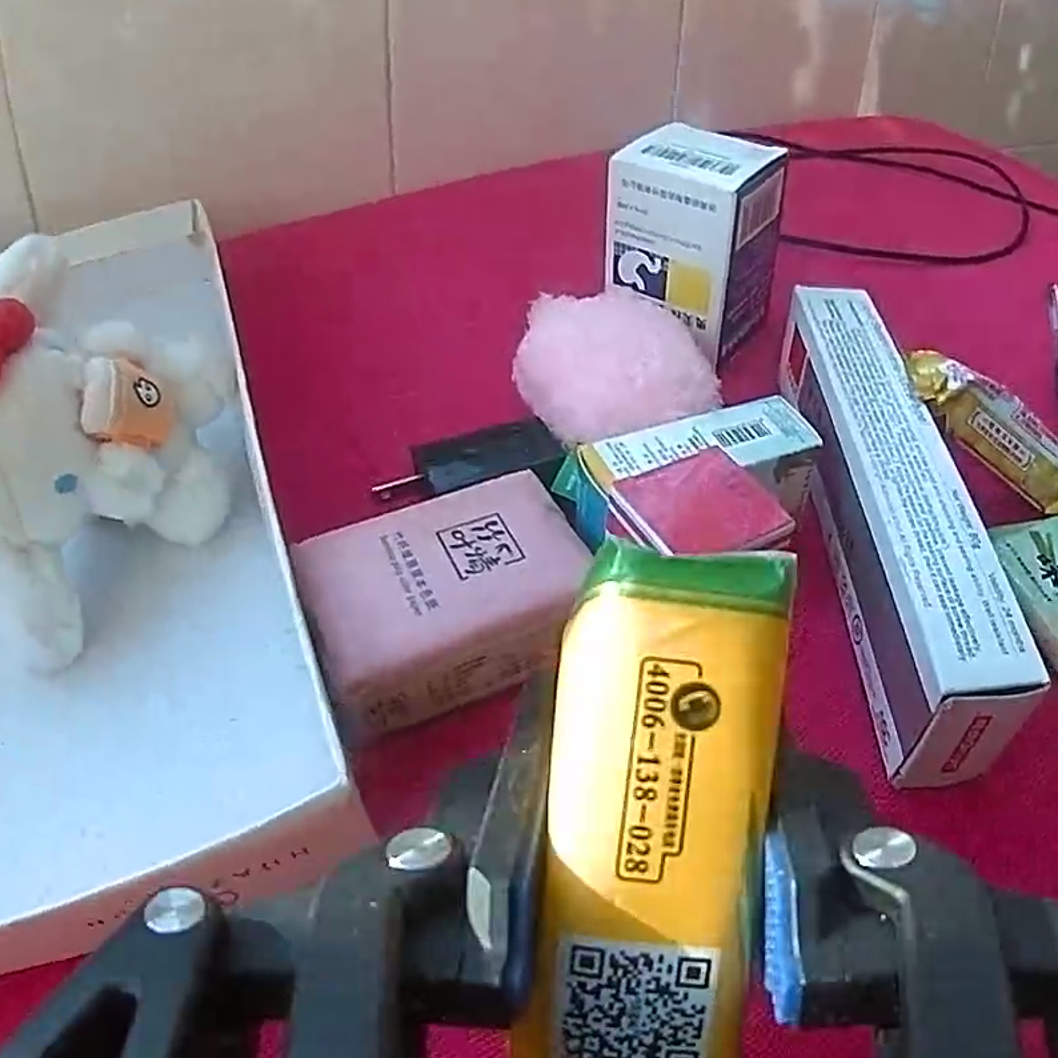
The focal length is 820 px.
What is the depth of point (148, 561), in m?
0.218
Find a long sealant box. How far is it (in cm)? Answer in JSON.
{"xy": [906, 507], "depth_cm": 20.8}
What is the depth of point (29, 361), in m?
0.173
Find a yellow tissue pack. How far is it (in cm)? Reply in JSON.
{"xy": [658, 816], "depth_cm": 8.4}
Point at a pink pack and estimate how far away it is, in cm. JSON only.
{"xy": [445, 602], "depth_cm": 19.1}
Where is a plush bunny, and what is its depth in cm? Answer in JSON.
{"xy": [59, 429], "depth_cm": 17.8}
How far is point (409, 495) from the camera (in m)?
0.244
